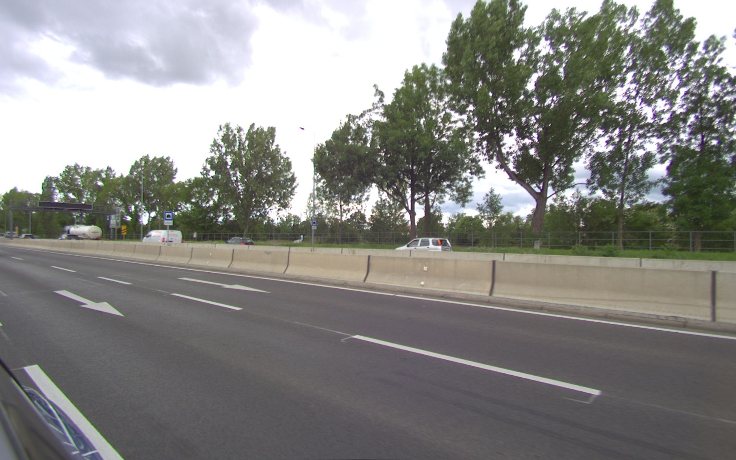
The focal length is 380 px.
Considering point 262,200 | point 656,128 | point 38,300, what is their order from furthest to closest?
point 262,200 → point 656,128 → point 38,300

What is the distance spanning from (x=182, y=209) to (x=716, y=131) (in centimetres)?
7247

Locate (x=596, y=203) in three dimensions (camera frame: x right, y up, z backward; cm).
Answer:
(2002, 207, -3270)

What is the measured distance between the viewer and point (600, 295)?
6804 mm

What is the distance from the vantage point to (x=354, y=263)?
1079 centimetres

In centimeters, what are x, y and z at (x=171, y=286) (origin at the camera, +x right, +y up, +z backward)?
(-517, -152, -1038)

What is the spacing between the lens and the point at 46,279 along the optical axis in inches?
517

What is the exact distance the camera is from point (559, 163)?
1197 inches

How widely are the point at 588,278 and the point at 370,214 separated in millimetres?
40370

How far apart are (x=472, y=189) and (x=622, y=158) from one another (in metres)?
12.4

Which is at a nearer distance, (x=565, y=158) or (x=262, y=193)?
(x=565, y=158)

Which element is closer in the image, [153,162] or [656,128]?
[656,128]

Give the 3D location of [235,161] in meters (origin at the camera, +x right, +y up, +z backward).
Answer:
(-18.05, 9.34, -54.30)

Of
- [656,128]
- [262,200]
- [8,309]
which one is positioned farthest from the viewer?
[262,200]

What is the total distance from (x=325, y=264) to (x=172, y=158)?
250 feet

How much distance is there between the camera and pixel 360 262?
10649 mm

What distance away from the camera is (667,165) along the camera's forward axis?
26.7m

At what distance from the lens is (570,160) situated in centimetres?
2947

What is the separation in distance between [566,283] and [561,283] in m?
0.10

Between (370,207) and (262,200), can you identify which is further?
(262,200)

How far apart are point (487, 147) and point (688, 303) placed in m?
29.2

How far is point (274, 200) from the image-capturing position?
55.2m

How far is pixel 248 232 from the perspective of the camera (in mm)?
58960
